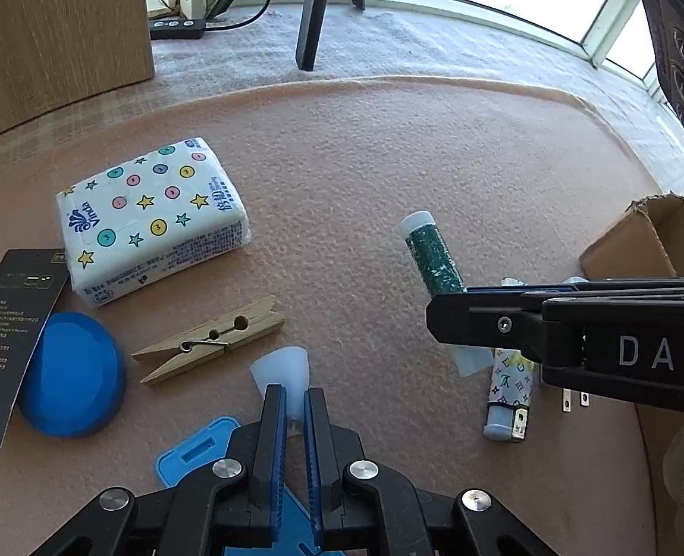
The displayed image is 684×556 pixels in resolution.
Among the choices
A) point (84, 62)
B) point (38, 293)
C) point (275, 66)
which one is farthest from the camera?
point (275, 66)

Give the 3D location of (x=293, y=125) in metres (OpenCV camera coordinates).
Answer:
(-0.027, -0.093, 0.208)

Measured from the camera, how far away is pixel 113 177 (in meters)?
0.130

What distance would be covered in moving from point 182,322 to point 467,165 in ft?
0.657

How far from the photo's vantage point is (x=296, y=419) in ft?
0.391

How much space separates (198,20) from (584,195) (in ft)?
1.211

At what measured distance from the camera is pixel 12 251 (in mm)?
127

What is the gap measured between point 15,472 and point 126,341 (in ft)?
0.259

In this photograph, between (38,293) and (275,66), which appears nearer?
(38,293)

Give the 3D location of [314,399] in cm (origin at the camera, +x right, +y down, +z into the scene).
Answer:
(-0.8, 3.8, 11.0)

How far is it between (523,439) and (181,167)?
0.190m

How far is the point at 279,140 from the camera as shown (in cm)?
19.9

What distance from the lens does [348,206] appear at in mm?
186

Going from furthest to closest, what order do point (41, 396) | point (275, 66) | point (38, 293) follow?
1. point (275, 66)
2. point (38, 293)
3. point (41, 396)

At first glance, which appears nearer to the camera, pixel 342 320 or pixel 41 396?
pixel 41 396

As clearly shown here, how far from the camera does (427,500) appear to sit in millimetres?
71

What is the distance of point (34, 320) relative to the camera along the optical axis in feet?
0.351

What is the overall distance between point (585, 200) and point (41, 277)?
1.233ft

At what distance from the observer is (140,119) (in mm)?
186

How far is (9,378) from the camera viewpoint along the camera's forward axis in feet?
0.289

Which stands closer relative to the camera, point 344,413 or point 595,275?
point 344,413

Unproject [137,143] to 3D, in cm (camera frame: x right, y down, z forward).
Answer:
(-11.4, -8.0, 17.6)

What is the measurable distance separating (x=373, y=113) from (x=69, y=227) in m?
0.197
